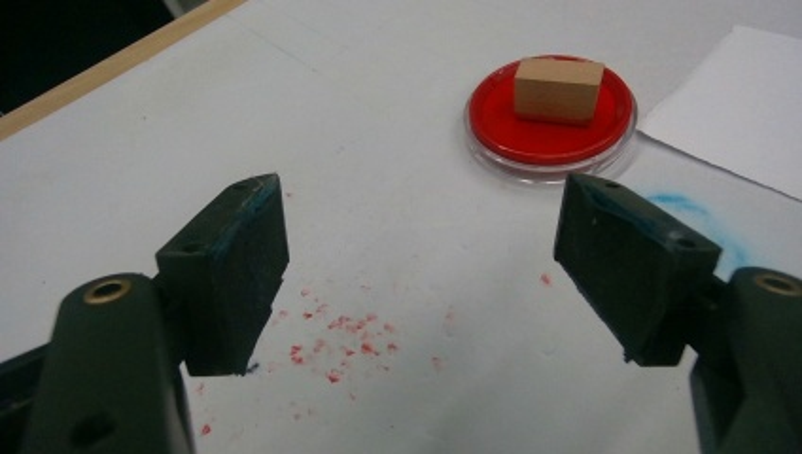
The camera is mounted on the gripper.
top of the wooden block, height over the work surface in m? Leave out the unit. 0.04
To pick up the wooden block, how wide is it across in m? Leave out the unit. 0.03
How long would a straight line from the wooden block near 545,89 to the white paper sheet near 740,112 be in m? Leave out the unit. 0.10
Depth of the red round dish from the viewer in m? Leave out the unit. 0.20
